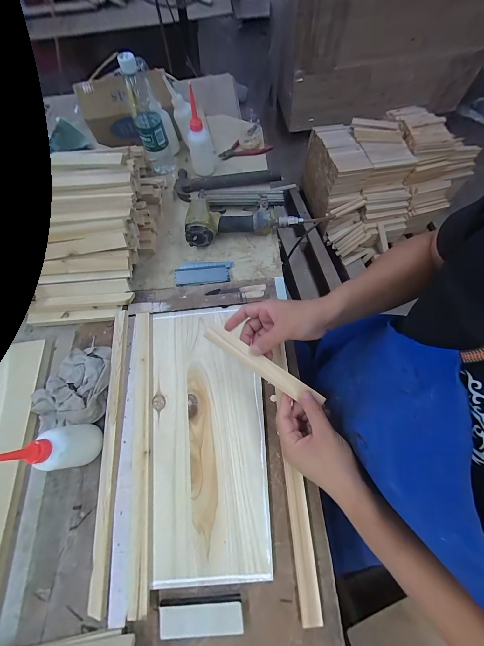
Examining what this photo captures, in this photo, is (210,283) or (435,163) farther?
(435,163)

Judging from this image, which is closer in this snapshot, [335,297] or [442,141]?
[335,297]

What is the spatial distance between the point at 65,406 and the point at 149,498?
209mm

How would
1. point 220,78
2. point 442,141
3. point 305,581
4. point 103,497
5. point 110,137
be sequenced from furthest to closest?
point 442,141 → point 220,78 → point 110,137 → point 103,497 → point 305,581

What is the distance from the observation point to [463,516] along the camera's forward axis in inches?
7.21

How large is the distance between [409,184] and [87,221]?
1.363 m

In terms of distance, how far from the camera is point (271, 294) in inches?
20.59

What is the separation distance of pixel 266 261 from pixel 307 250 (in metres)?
0.830

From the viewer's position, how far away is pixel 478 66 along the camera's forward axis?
1.419 m

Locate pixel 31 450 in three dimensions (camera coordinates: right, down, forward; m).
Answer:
(-0.275, 0.167, 0.315)

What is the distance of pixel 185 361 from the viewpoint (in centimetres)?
46.8

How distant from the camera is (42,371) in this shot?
1.560ft

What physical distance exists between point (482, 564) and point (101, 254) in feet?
2.094

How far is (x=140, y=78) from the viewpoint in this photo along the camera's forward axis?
1.671ft

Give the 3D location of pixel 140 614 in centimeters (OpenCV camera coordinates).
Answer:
(-13.7, 39.3, 32.5)

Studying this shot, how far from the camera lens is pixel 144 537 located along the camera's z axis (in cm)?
36.0

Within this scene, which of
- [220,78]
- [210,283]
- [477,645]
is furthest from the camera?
[220,78]

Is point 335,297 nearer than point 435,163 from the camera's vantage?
Yes

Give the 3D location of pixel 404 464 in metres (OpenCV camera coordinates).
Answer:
(0.161, 0.141, 0.239)

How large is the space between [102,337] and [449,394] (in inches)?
21.60

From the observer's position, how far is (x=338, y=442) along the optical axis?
0.994 feet

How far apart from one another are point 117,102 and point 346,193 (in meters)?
0.964

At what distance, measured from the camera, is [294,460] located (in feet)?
1.025
